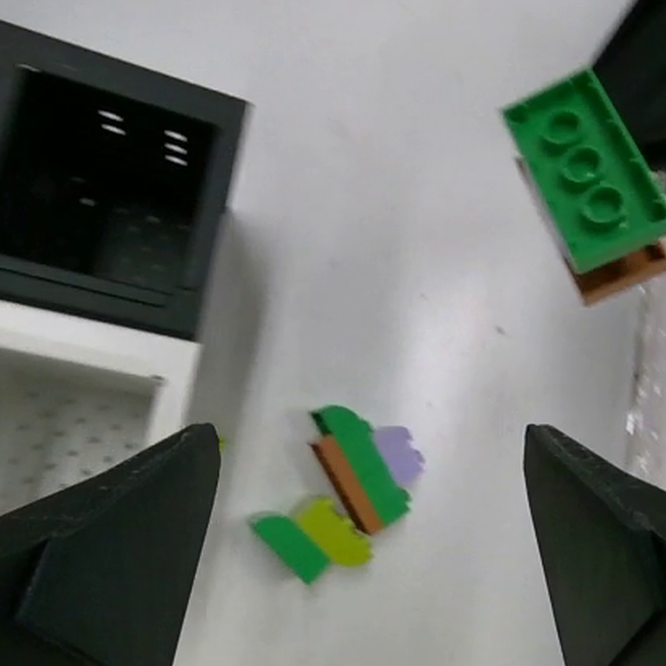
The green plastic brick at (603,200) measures 3 centimetres across.
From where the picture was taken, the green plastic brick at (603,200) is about 19 centimetres away.
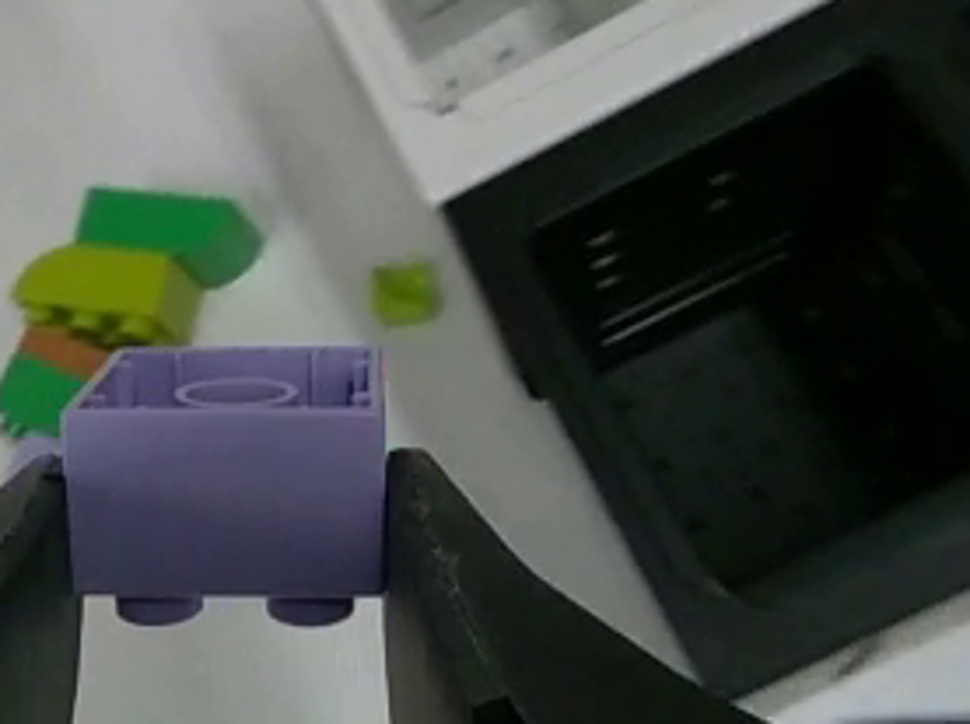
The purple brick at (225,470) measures 3 centimetres across.
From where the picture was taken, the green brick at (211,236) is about 40 centimetres away.
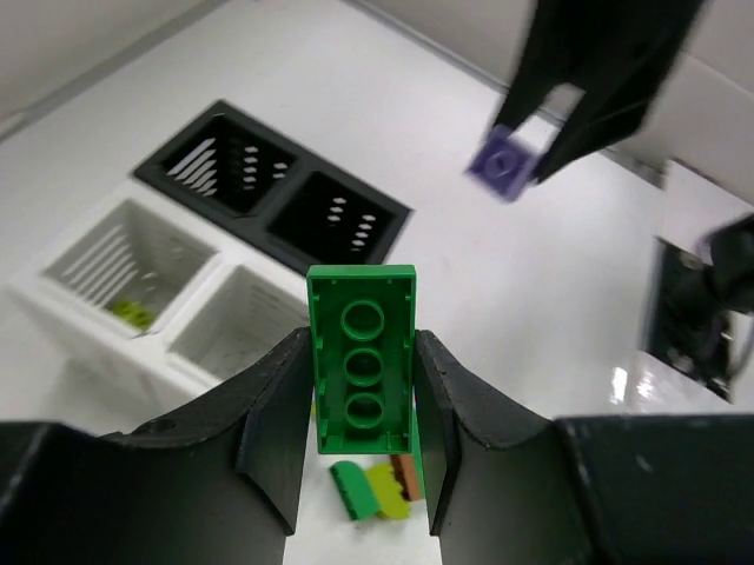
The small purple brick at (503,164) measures 3 centimetres across.
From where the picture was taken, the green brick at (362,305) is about 14 centimetres away.
